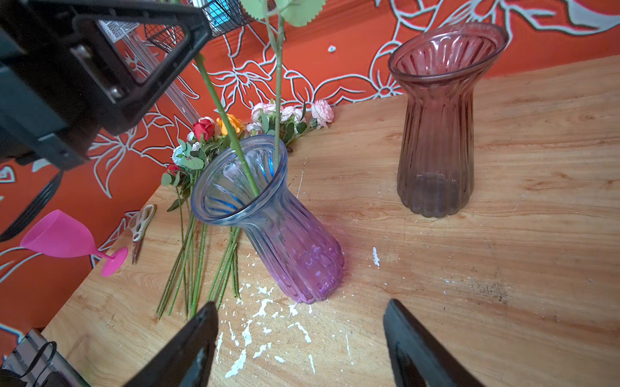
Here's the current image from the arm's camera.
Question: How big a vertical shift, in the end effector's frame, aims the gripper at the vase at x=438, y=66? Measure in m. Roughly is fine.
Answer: Up 0.09 m.

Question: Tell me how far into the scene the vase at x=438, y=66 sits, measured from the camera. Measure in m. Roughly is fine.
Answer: 0.25 m.

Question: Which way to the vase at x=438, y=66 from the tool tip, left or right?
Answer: Right.

